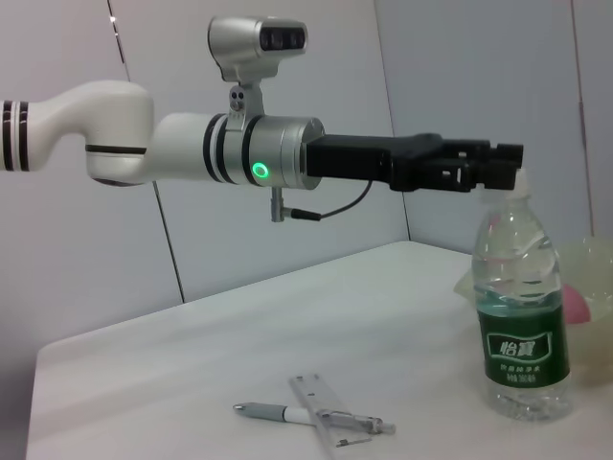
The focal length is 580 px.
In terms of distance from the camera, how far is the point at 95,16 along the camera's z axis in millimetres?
779

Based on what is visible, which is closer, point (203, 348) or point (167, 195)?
point (203, 348)

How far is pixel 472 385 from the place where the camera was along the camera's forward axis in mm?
492

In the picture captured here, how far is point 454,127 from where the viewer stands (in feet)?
2.72

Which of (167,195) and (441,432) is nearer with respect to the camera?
(441,432)

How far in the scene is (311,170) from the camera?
0.45m

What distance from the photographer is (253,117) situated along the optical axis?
0.47 meters

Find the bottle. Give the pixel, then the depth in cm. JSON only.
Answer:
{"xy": [522, 306], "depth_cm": 40.4}

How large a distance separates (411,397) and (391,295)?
270 millimetres

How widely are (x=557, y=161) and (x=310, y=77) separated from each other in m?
0.41

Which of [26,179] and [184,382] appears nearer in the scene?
[184,382]

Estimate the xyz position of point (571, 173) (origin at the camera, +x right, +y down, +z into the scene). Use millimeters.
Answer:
(290, -64, 657)

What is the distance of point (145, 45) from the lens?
2.662ft

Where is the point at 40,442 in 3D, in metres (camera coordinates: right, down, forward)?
(-0.245, 0.190, 0.527)

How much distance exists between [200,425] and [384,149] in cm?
28.4

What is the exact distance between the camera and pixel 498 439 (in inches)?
16.19

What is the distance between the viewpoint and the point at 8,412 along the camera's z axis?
80.3cm

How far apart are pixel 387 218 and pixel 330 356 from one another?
1.471ft
